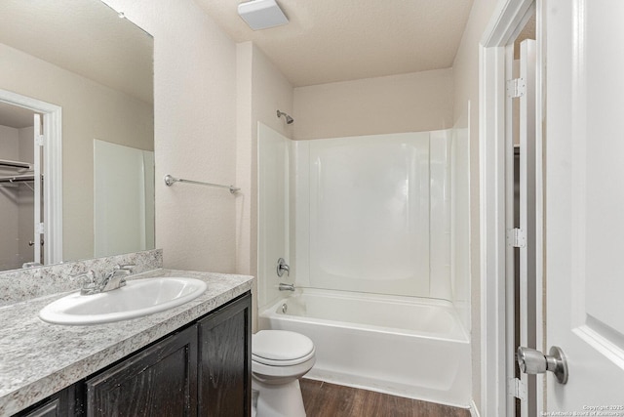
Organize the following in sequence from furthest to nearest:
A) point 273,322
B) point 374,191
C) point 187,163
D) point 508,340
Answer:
1. point 374,191
2. point 273,322
3. point 187,163
4. point 508,340

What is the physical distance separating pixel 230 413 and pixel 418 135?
2381 mm

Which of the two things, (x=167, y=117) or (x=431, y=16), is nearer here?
(x=167, y=117)

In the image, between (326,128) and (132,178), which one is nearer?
(132,178)

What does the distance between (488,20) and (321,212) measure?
74.5 inches

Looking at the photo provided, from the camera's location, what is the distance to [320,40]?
7.02ft

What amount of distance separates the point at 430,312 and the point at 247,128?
6.77ft

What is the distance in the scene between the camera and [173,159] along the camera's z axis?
162cm

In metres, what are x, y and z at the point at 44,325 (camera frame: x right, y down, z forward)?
(-0.73, 0.32, 0.81)

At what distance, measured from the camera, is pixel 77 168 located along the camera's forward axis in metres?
1.20

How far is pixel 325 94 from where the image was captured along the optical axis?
115 inches

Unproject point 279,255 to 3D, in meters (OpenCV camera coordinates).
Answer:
(-0.29, 0.41, 2.63)

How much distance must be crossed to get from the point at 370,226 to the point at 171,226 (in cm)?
173

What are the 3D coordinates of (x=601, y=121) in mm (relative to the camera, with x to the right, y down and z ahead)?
(440, -132, 455)

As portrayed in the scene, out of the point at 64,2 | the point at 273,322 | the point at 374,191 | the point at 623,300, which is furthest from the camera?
the point at 374,191

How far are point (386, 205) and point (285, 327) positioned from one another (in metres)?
1.35

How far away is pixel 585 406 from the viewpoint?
0.49 m

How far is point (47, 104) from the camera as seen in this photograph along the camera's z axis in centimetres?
110

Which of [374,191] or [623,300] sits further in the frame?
[374,191]

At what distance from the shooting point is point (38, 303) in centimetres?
100

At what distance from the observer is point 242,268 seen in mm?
2178

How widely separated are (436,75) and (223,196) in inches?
81.7

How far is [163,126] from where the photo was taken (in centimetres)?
156
